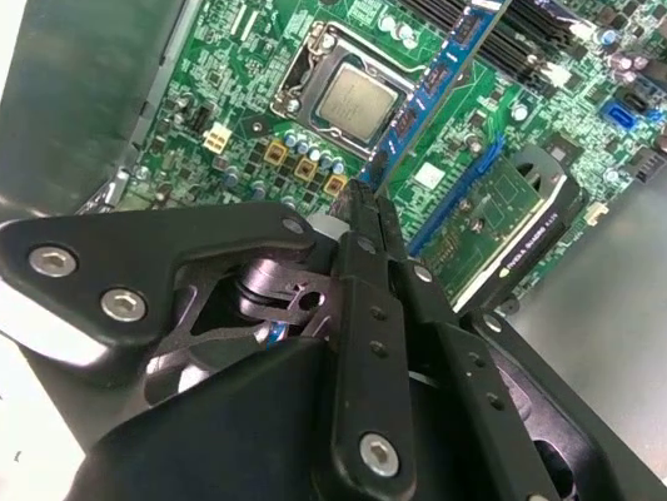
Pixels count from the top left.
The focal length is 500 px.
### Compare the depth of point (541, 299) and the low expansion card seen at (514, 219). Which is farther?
point (541, 299)

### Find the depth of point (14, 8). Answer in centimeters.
about 10.5 centimeters

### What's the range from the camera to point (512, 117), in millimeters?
about 259 millimeters

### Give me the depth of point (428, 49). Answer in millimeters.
about 242 millimeters

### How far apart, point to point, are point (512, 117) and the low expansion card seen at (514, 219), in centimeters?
about 7.4 centimeters

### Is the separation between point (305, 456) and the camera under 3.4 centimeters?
nope

